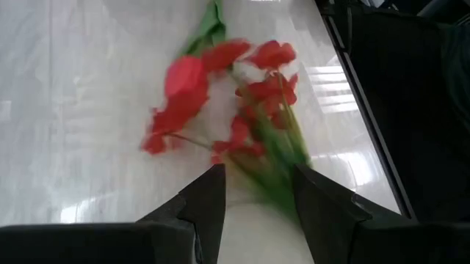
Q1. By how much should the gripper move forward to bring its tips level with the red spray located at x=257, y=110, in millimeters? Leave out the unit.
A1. 103

